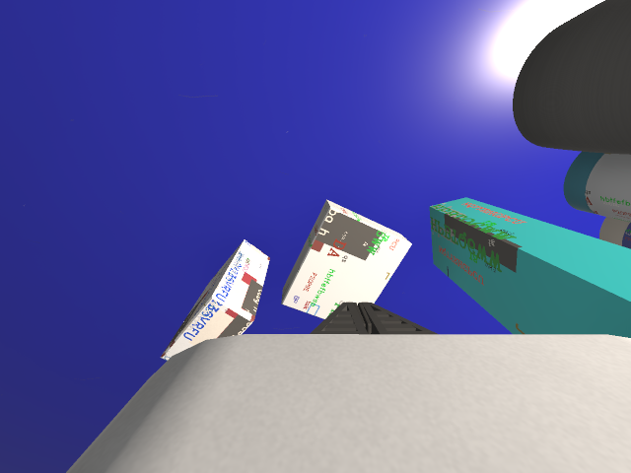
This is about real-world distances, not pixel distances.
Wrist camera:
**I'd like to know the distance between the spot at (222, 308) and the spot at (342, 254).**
82 millimeters.

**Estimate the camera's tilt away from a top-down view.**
21°.

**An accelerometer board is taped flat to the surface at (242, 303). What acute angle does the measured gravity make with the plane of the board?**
0°.

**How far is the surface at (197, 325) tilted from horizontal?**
1°.

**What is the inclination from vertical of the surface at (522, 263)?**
0°.

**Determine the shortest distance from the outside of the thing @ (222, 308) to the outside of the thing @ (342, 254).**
19 millimeters.

